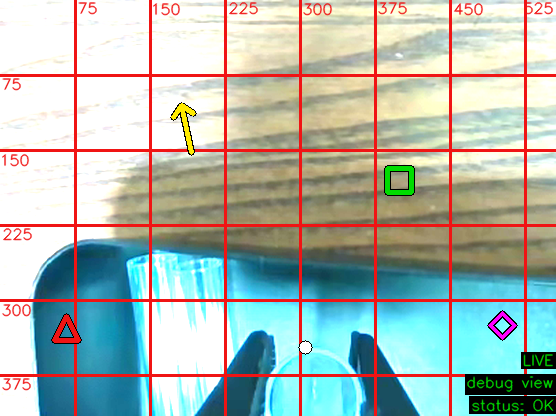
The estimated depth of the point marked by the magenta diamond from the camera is 14 cm.
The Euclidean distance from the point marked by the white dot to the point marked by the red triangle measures 8 cm.
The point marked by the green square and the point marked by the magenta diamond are 6 cm apart.
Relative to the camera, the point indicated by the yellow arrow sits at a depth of 16 cm.
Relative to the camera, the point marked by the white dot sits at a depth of 16 cm.
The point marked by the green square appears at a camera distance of 14 cm.
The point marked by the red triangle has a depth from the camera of 14 cm.
